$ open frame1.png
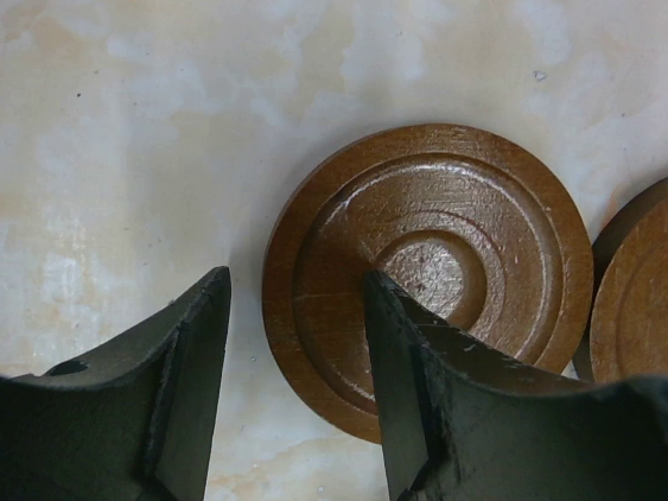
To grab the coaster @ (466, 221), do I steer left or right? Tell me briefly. right
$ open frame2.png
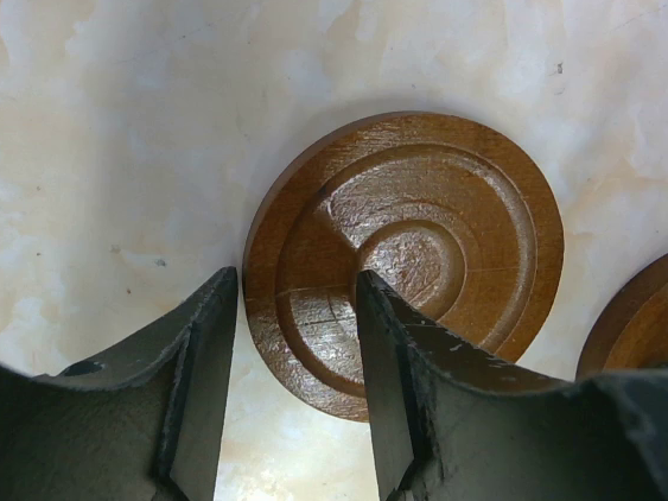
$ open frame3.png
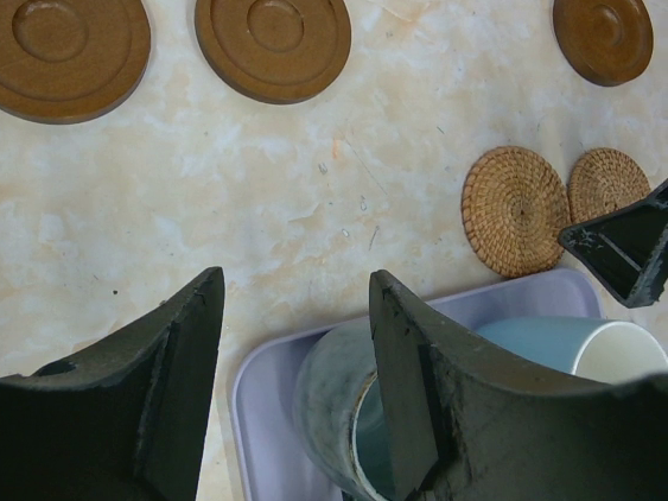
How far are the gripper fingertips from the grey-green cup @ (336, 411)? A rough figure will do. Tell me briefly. 106 mm in a straight line.
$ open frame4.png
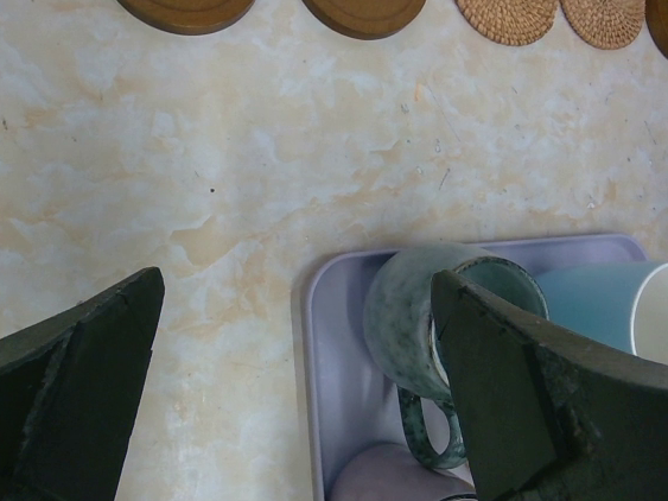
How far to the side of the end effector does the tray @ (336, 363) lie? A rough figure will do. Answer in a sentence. I'd say 27 mm to the right.
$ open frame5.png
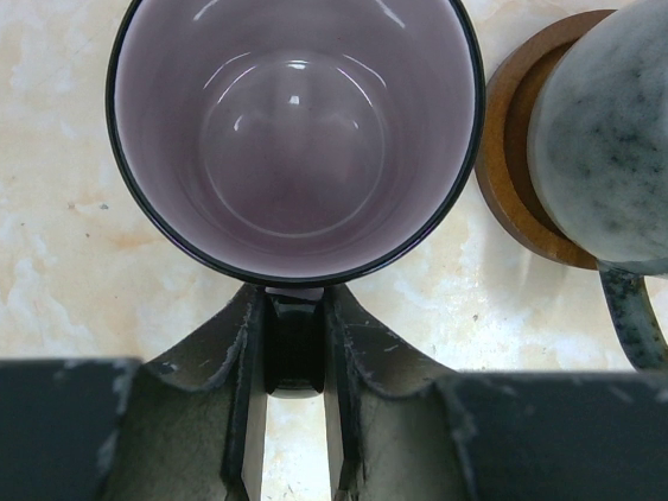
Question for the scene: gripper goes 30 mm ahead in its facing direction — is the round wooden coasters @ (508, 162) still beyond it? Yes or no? Yes
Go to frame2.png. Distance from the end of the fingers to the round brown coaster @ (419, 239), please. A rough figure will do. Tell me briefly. roughly 42 mm
